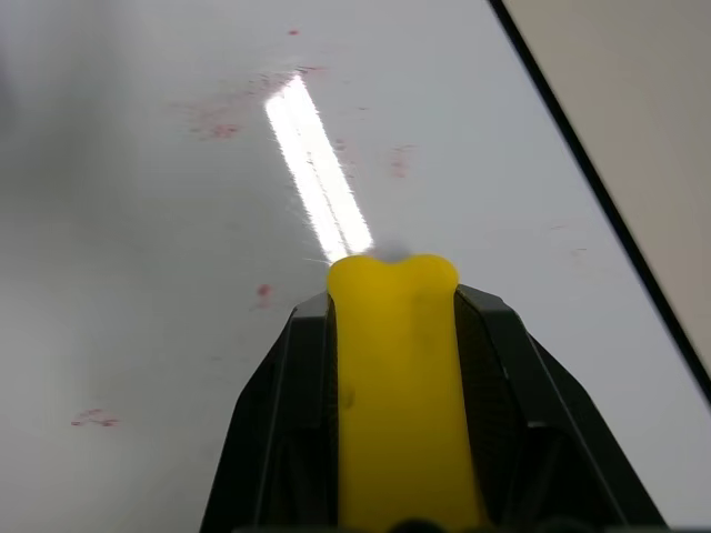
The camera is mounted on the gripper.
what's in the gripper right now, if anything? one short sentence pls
It's holding a yellow block that looks like an eraser.

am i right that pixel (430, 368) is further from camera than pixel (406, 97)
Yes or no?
No.

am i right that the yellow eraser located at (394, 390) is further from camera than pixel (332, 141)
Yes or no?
No.

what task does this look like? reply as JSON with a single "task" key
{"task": "wiping red marks off a white board"}

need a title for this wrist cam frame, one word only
Cleaning

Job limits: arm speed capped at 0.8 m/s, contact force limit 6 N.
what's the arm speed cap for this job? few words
0.8 m/s max

